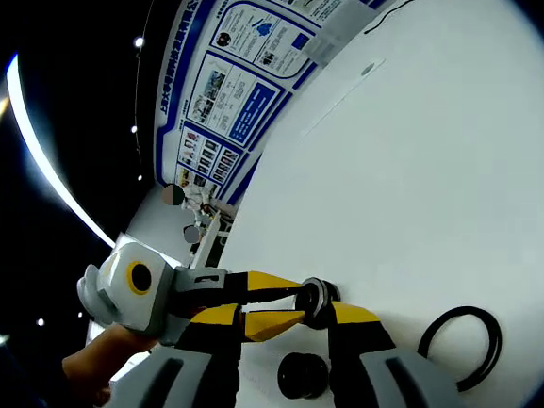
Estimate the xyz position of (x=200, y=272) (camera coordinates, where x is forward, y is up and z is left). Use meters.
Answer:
(0.182, -0.068, 0.072)

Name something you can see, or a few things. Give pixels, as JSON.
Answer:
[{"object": "black rubber ring", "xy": [460, 310]}]

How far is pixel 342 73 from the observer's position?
45.8cm

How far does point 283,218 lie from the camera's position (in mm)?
338

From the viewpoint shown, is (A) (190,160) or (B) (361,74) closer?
(B) (361,74)

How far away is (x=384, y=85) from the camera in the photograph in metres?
0.228

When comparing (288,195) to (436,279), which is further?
(288,195)

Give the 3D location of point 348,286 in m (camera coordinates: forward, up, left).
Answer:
(0.140, -0.066, -0.060)

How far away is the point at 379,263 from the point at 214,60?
2503 millimetres

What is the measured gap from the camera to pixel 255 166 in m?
3.151

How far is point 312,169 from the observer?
32.6cm

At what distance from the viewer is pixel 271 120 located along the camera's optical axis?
240.9 centimetres

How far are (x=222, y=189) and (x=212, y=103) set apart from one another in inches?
73.26

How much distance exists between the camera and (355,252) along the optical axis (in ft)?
0.501

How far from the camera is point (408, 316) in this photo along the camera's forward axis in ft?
0.269

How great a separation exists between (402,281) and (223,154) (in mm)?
3191

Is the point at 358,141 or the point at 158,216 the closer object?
the point at 358,141

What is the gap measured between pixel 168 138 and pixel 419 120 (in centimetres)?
357.3
